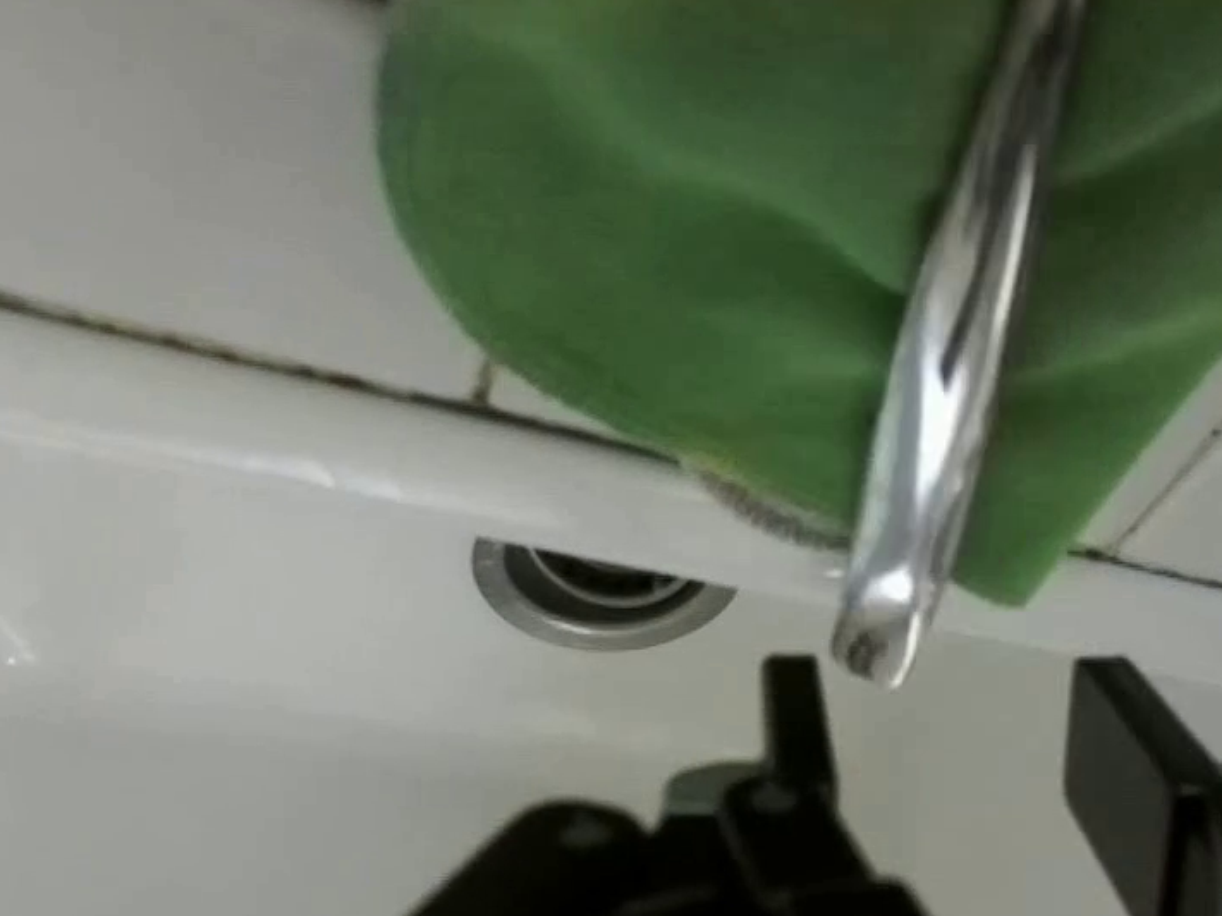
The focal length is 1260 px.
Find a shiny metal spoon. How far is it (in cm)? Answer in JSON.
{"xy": [939, 428], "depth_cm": 17.0}
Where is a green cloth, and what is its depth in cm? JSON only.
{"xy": [655, 205], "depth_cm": 15.3}
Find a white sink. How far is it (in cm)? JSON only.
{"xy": [141, 702], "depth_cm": 53.5}
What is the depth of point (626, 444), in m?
0.199
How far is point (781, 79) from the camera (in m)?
0.135
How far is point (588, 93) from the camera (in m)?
0.141
